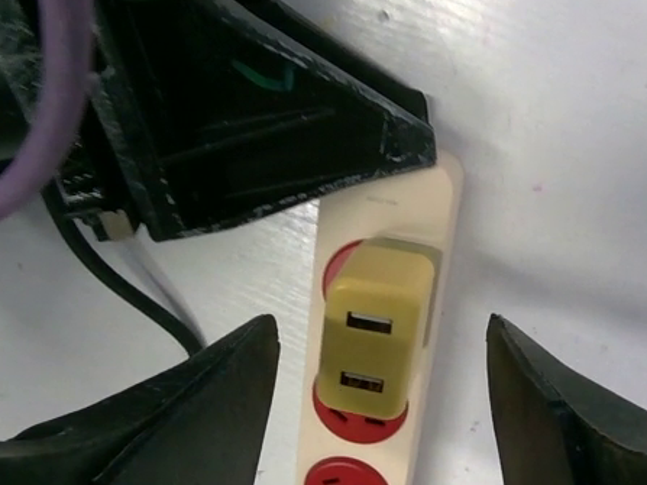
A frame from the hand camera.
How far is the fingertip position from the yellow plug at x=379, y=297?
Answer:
About 1.5 cm.
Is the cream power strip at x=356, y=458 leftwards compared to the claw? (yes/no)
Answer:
yes
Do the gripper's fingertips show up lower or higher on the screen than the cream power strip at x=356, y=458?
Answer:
In the picture, the gripper's fingertips appear higher than the cream power strip at x=356, y=458.
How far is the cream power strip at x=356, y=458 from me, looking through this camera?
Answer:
22.2 cm or so.
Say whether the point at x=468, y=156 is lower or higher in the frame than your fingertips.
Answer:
The point at x=468, y=156 is higher in the frame.
